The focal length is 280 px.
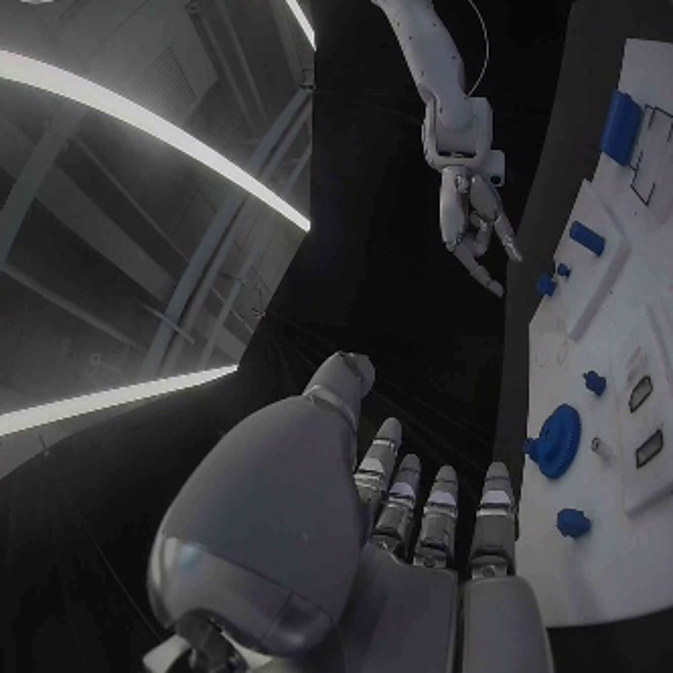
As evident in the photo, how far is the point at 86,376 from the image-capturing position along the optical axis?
5.492 feet

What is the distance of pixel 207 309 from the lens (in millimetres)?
2389

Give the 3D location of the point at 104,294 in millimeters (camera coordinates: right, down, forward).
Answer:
(-1776, -315, 1689)

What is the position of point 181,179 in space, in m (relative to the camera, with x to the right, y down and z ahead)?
(-1.363, -1.180, 2.155)

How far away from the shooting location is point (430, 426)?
41.64 inches

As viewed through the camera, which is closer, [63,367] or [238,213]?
[63,367]

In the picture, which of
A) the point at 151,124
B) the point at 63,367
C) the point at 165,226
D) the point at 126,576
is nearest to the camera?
the point at 126,576

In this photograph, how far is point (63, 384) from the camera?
153.0 centimetres

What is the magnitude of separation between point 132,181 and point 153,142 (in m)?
0.32

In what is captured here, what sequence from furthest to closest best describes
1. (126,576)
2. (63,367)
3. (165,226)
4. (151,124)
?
(165,226) > (63,367) > (151,124) > (126,576)

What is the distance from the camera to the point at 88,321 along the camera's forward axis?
1.60 metres

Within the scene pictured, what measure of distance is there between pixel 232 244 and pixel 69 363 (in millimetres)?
1657

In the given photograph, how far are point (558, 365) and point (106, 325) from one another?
254.3cm

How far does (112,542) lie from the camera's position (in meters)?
0.44

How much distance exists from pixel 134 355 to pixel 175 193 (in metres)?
1.21

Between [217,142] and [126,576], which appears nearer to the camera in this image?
[126,576]

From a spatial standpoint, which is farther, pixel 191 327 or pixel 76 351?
pixel 191 327

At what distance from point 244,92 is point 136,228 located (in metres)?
1.57

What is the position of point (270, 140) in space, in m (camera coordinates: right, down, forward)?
(-0.633, -1.609, 2.560)

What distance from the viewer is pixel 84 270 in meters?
1.51

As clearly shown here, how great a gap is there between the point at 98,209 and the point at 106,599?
6.870 ft

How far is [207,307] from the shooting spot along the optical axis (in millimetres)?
2384

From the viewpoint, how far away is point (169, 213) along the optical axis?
6.906 feet
